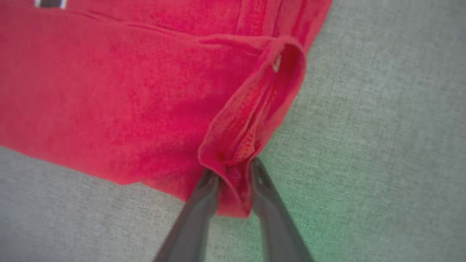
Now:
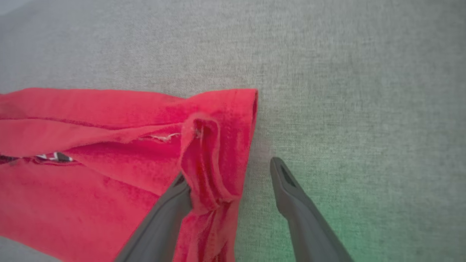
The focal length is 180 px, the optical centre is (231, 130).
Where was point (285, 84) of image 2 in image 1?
[322, 107]
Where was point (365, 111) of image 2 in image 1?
[391, 161]
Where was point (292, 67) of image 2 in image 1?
[336, 85]
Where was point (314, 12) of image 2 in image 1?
[382, 13]
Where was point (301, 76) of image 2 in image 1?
[342, 102]
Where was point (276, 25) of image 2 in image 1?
[332, 14]
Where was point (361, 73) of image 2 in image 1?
[404, 117]
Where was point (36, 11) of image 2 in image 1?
out of view
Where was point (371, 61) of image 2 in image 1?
[418, 105]
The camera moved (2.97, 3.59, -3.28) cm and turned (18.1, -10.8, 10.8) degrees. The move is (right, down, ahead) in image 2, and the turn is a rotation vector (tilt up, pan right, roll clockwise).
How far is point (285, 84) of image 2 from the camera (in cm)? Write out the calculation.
In image 1: (322, 107)
Lens distortion: small
Corrected for the turn = (322, 107) rotated by (-18.1, 10.8, -10.8) degrees = (368, 143)
Parallax in x = 368 − 285 = 83 px
Pixels from centre = 368 − 231 = 137 px
Depth = (focal length × move right − pixels from centre × move ahead) ÷ parallax = (180 × 2.97 − 137 × (-3.28)) ÷ 83 = (534.6 − (-449.36)) ÷ 83 = 983.96 ÷ 83 = 11.9 cm
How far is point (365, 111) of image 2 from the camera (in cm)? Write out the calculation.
In image 1: (391, 161)
Lens distortion: too large to triangulate
Estimated depth ≈ 10.4 cm
